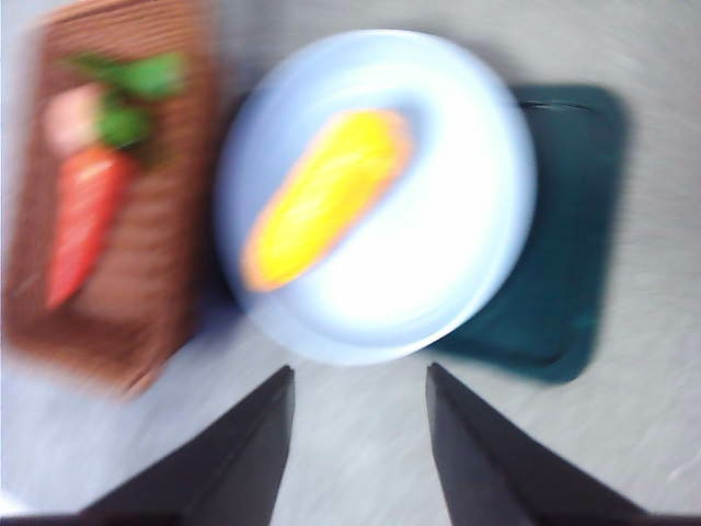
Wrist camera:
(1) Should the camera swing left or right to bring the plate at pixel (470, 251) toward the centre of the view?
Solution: right
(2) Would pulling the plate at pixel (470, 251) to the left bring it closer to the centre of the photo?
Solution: yes
